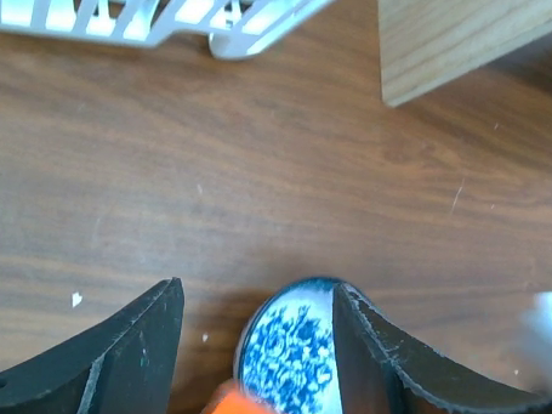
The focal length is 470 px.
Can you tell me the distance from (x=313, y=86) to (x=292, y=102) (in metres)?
0.03

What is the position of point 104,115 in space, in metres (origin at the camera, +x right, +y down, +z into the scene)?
(-0.113, -0.060, 0.313)

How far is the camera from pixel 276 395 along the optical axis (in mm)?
327

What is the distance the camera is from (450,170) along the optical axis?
19.12 inches

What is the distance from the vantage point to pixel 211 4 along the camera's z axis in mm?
293

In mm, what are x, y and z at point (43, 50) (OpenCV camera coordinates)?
(-148, -99, 300)

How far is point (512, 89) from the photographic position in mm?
572

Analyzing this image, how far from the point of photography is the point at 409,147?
0.46 meters

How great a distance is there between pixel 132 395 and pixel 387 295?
34.3 centimetres

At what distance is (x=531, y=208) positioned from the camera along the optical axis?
55.1cm

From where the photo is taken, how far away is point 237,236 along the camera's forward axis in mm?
348

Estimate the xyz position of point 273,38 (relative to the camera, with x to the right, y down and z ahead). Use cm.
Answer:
(-0.2, -11.8, 33.2)

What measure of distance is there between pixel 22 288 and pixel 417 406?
0.883 feet

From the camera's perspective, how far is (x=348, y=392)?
0.367 ft

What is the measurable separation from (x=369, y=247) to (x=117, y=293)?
0.21 m

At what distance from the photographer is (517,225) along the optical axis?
0.53 meters

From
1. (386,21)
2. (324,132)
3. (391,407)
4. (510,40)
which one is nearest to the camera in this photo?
(391,407)

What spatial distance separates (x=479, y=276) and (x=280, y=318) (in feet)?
0.83

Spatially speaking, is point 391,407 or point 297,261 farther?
point 297,261

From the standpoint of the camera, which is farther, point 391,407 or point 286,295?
point 286,295

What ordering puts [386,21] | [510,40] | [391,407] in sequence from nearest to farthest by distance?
[391,407], [510,40], [386,21]

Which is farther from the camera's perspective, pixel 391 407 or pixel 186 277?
pixel 186 277

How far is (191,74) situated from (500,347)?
0.40 meters
